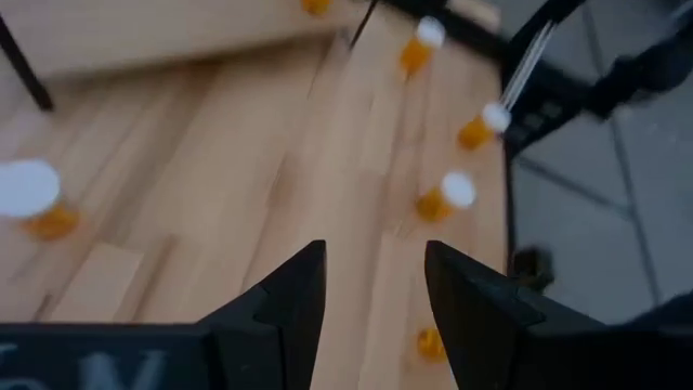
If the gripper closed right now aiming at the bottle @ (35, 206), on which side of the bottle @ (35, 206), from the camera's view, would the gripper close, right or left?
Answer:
Right
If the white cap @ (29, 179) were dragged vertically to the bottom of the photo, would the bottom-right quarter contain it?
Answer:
No
